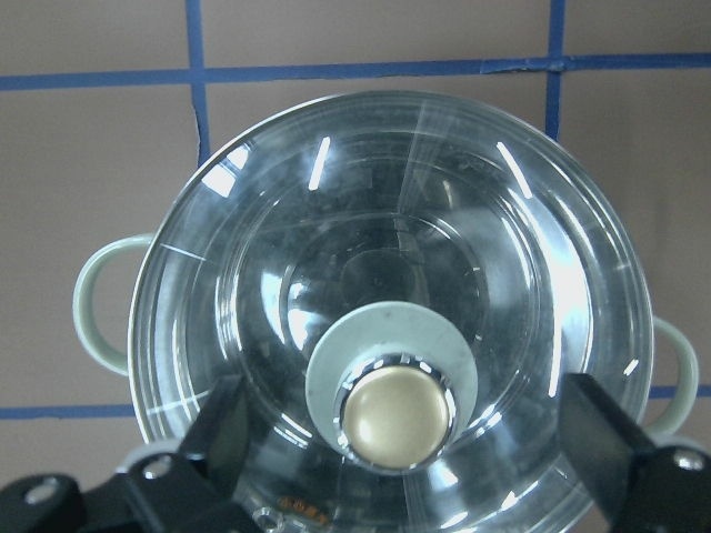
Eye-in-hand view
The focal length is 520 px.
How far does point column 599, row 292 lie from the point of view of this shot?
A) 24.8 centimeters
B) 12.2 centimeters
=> A) 24.8 centimeters
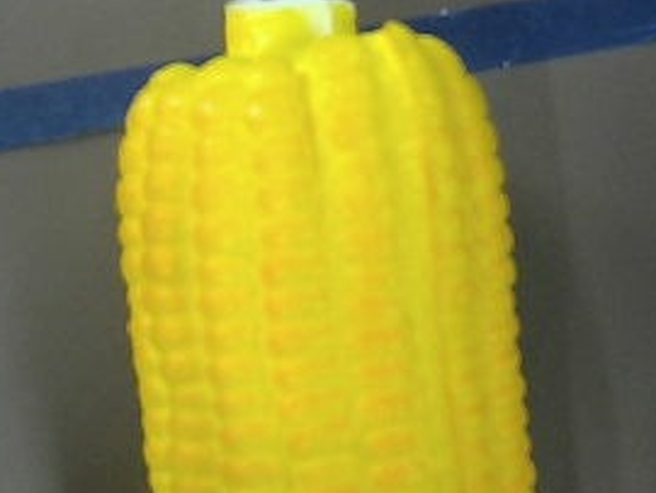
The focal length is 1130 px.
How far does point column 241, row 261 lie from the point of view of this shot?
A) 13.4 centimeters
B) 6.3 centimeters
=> A) 13.4 centimeters
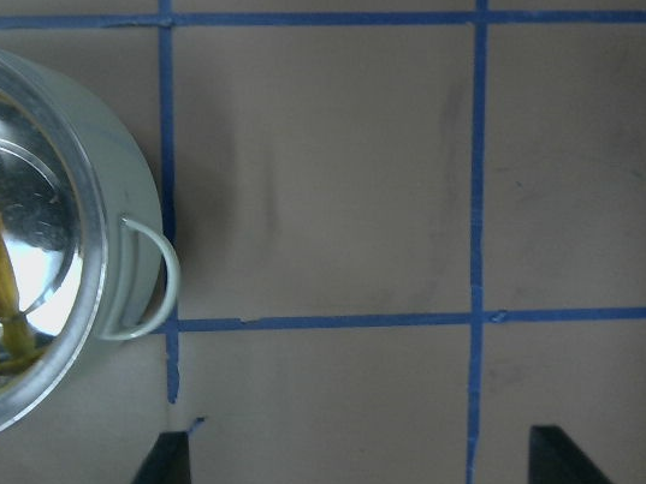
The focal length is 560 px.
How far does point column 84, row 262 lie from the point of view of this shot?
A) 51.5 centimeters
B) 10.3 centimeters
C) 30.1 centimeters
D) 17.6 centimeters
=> C) 30.1 centimeters
